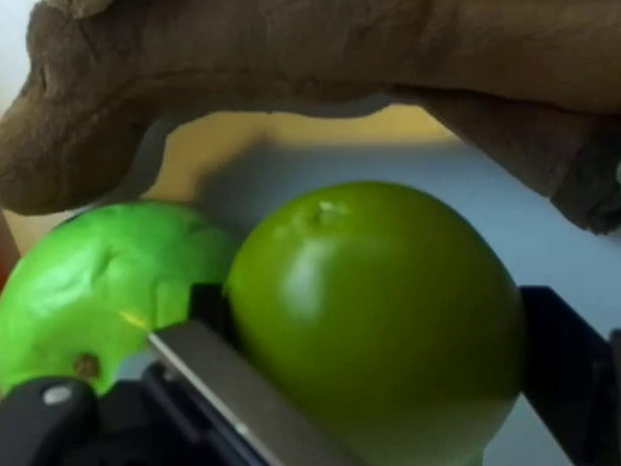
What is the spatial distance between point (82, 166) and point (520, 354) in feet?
0.395

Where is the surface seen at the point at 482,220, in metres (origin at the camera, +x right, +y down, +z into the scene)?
(0.050, -0.004, 0.222)

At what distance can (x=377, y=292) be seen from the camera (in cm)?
13.6

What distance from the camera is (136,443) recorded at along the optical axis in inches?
4.27

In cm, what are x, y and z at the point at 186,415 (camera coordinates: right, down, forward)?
(-1.8, 2.6, 10.5)

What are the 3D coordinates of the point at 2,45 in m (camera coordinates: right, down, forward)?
(-0.107, -0.065, 0.246)

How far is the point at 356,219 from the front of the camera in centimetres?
14.3

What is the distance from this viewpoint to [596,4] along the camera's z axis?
174 millimetres

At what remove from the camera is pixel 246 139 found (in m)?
0.233

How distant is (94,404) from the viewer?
0.106 m

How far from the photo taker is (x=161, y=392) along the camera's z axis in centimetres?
11.1

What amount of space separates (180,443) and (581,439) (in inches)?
3.14

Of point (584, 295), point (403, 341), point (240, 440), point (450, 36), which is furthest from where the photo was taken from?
point (584, 295)

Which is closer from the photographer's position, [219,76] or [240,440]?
[240,440]

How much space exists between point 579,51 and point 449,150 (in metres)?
0.055

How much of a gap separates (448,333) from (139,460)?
0.060 metres

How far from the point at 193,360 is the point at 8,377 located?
8.7 centimetres

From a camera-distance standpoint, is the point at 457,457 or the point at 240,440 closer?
the point at 240,440

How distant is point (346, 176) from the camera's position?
0.228 meters

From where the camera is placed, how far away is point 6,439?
0.093 metres

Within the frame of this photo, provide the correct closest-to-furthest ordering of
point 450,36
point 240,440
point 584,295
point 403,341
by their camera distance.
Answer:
point 240,440 < point 403,341 < point 450,36 < point 584,295

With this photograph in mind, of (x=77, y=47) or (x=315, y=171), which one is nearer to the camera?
(x=77, y=47)

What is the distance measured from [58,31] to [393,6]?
86 millimetres
